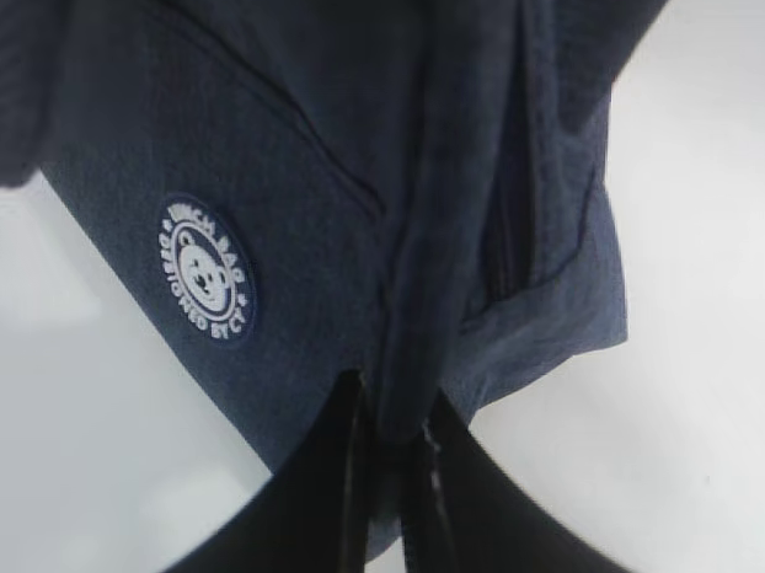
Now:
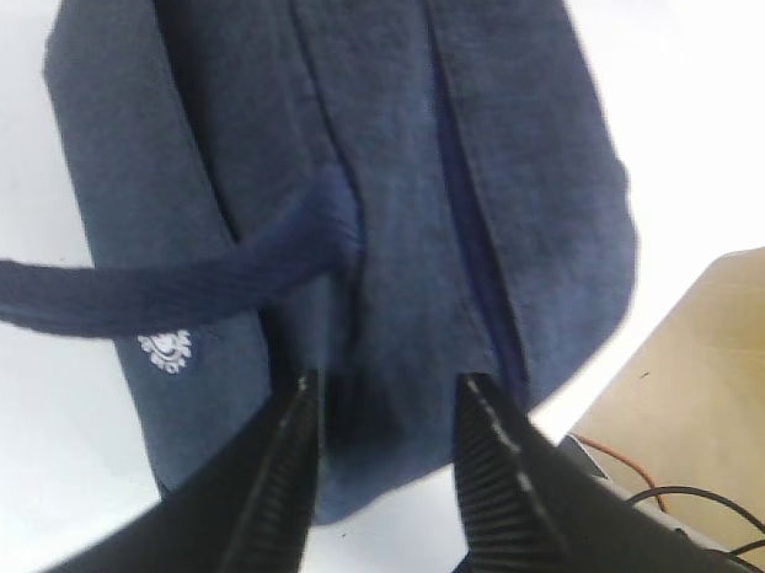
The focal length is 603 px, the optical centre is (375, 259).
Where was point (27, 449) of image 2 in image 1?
out of view
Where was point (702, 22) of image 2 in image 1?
out of view
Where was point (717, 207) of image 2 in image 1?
out of view
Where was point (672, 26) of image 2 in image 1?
out of view
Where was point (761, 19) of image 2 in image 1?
out of view
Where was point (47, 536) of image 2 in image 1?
out of view
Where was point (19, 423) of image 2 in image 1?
out of view
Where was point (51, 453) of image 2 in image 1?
out of view
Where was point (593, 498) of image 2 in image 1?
on the gripper
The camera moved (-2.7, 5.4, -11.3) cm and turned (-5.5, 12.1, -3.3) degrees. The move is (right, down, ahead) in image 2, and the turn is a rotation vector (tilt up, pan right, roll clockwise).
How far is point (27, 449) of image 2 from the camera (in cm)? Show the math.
Match in image 1: out of view, so can't triangulate
Estimated depth ≈ 29.3 cm
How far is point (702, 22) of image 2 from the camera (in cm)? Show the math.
Match in image 1: out of view, so can't triangulate
Estimated depth ≈ 45.1 cm
